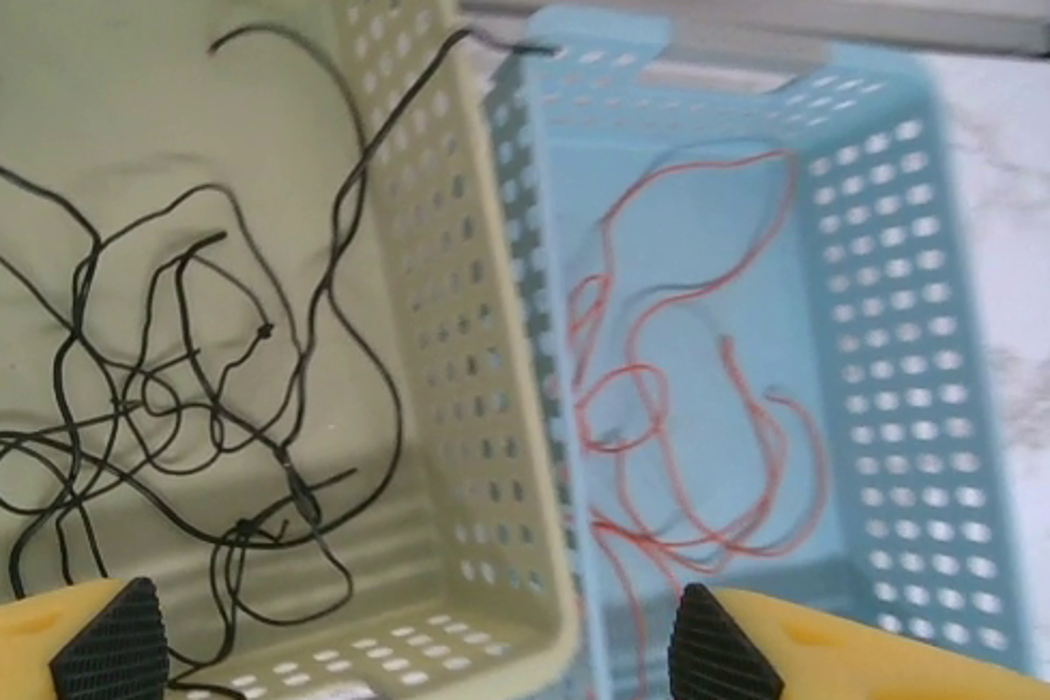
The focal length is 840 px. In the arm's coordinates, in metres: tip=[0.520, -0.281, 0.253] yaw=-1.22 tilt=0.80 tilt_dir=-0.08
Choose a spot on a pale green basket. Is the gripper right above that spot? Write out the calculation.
Pale green basket: pixel (449, 286)
Spot straight below the gripper: (175, 567)
Gap right in the image ≈ 0.081 m
Gap up in the image ≈ 0.100 m
Image right, in the arm's axes = (cos(yaw), sin(yaw)) = (cos(-1.22), sin(-1.22)) = (0.344, -0.939)
Image up, in the arm's axes = (-sin(yaw), cos(yaw)) = (0.939, 0.344)
Move = gap right × image right + gap up × image up = 0.081 × (0.344, -0.939) + 0.100 × (0.939, 0.344) = (0.122, -0.042) m
Goal = tip + move = (0.520, -0.281) + (0.122, -0.042) = (0.642, -0.323) m
Distance to move = √(0.122² + (-0.042)²) = 0.129 m
Lined up (within 0.02 m)? 0.129 ≥ 0.02, so no
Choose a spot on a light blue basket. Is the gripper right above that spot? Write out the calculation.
Light blue basket: pixel (932, 351)
Spot straight below the gripper: (175, 567)
Gap right in the image ≈ 0.309 m
Gap up in the image ≈ 0.097 m
Image right, in the arm's axes = (cos(yaw), sin(yaw)) = (cos(-1.22), sin(-1.22)) = (0.344, -0.939)
Image up, in the arm's axes = (-sin(yaw), cos(yaw)) = (0.939, 0.344)
Move = gap right × image right + gap up × image up = 0.309 × (0.344, -0.939) + 0.097 × (0.939, 0.344) = (0.197, -0.257) m
Goal = tip + move = (0.520, -0.281) + (0.197, -0.257) = (0.717, -0.538) m
Distance to move = √(0.197² + (-0.257)²) = 0.324 m
Lined up (within 0.02 m)? 0.324 ≥ 0.02, so no
